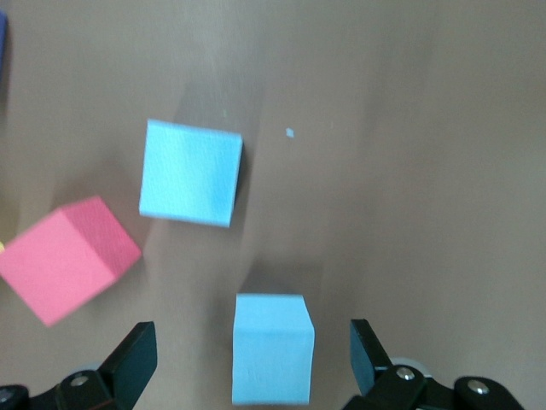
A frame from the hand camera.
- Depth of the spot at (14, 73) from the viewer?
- The spot at (14, 73) lies at roughly 24.9 centimeters from the camera.
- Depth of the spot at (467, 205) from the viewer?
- The spot at (467, 205) lies at roughly 29.1 centimeters from the camera.
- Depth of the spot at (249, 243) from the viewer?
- The spot at (249, 243) lies at roughly 28.3 centimeters from the camera.
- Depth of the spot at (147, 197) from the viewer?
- The spot at (147, 197) lies at roughly 21.1 centimeters from the camera.
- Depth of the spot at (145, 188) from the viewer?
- The spot at (145, 188) lies at roughly 21.0 centimeters from the camera.
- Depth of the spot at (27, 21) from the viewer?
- The spot at (27, 21) lies at roughly 24.4 centimeters from the camera.
